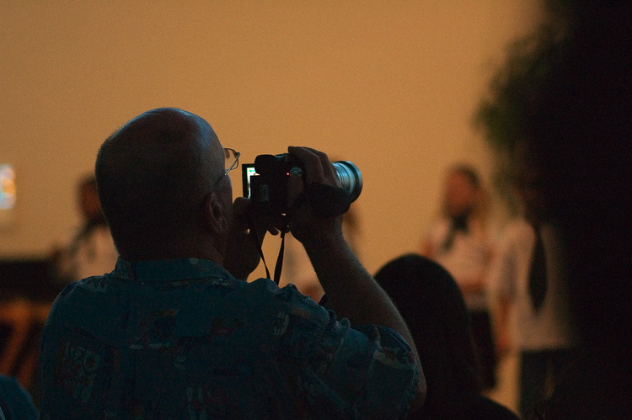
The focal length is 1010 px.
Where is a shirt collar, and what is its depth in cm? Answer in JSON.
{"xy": [168, 269], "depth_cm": 151.0}
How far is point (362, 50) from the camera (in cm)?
605.9
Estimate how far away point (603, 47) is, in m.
1.264
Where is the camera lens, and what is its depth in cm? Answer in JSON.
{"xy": [349, 178], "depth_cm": 174.1}
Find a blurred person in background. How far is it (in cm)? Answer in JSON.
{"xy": [467, 253], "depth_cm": 449.3}
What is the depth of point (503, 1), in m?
5.869
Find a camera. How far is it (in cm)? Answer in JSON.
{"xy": [276, 178], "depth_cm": 163.1}
